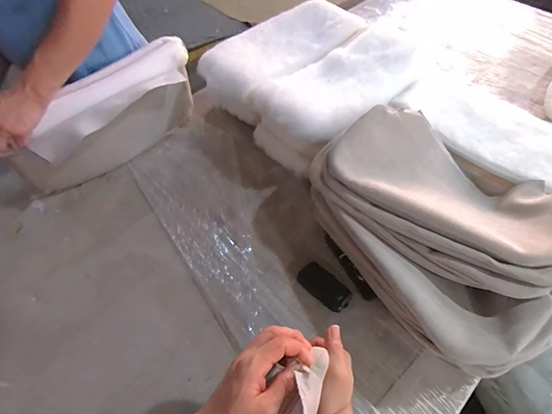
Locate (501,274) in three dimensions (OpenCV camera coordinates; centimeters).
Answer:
(34.6, 10.3, 51.7)

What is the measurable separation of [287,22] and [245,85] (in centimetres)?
31.0

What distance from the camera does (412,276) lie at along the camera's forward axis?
56.0 cm

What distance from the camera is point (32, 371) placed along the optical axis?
2.021 feet

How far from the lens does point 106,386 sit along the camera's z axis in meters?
0.60

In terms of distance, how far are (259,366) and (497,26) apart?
148.1 centimetres

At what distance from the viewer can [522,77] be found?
3.417ft

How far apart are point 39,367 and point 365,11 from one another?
146.4 centimetres

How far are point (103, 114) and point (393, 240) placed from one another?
0.67 m

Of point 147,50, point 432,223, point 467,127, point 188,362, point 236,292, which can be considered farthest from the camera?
point 147,50

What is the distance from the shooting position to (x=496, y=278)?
20.43 inches

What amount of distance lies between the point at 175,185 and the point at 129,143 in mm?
169

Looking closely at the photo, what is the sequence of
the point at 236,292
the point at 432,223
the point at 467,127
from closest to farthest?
the point at 432,223, the point at 236,292, the point at 467,127

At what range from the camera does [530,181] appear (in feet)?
2.15

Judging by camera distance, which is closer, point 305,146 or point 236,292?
point 236,292

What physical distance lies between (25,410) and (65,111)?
54.0 centimetres

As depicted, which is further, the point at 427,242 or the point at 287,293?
the point at 287,293

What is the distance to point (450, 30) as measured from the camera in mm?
1264

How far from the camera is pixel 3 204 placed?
33.91 inches

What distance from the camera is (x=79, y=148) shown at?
2.656 feet

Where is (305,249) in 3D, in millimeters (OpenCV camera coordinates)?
(62, 89, 726)

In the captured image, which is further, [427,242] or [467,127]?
[467,127]

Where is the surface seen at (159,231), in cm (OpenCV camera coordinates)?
(-25.1, 5.4, 78.3)
